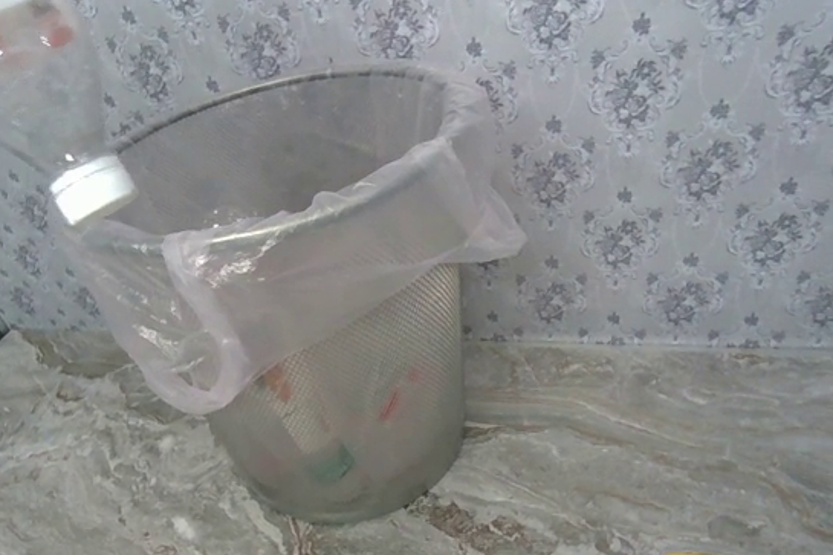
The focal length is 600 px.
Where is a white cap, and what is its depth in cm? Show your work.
Pixel: (97, 187)
Endpoints: (58, 207), (126, 173)
Span in the image = sqrt((126 - 58)**2 + (207 - 173)**2) = 76 px
Actual span ~ 3.2 cm
Distance from the camera = focal length * actual span / span in the image = 600 * 3.2 / 76 = 25.3 cm
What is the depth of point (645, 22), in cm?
41.1
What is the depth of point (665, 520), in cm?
42.8
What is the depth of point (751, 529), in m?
0.410
